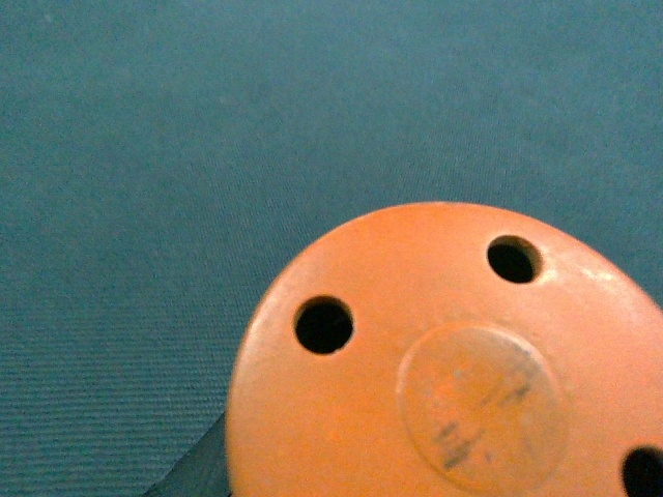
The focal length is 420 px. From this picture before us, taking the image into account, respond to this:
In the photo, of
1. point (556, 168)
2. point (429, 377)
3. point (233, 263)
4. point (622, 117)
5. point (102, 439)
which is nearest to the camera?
point (429, 377)

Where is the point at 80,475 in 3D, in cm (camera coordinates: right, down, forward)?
(-8.8, 7.4, 14.2)

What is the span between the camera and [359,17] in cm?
37.7

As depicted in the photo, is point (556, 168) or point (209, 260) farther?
point (556, 168)

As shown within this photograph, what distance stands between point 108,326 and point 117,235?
52 mm

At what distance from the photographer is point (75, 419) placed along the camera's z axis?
6.00 inches

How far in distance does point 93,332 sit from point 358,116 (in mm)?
199

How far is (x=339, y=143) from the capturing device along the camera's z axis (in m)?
0.256

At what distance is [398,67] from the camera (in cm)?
32.0

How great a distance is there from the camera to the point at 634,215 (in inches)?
8.89

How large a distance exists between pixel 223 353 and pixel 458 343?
0.128 metres

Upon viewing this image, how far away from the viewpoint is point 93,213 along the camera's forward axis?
21.4cm

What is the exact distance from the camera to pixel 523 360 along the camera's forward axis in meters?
0.060

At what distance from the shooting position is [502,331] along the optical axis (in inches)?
2.45

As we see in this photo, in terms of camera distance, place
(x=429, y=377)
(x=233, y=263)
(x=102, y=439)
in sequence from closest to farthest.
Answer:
(x=429, y=377) → (x=102, y=439) → (x=233, y=263)

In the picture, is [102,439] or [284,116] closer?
[102,439]

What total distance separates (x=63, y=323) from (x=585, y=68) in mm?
392

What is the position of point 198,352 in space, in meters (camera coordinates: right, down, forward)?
(-0.057, 0.038, 0.169)

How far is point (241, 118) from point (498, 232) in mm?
236

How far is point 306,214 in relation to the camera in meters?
0.217

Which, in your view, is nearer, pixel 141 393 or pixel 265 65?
pixel 141 393

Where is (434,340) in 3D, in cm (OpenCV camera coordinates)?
(1.4, 1.2, 6.2)

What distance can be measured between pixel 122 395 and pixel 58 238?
3.73 inches
